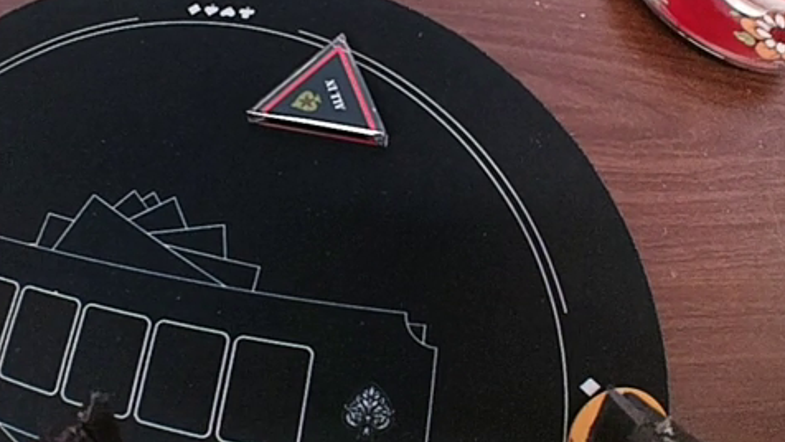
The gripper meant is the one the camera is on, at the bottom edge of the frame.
Q1. Operator check: the orange disc @ 578,431 left or right of TCP? Use a full sentence.
A1. To center on the orange disc @ 578,431, the arm must translate right.

Q2. What is the vertical displacement of the orange disc @ 578,431 from the gripper axis in the end effector's frame? Use a full sentence.
A2. The TCP, moving up or down in the tool frame to center on the orange disc @ 578,431, needs to go 10.1 cm down.

Q3. How far ahead of the fingertips is the orange disc @ 578,431, measured along the gripper's pointing direction? Use a full sentence.
A3. The forward offset of the orange disc @ 578,431 from the gripper's fingertips along the gripper's pointing direction is 6.9 cm.

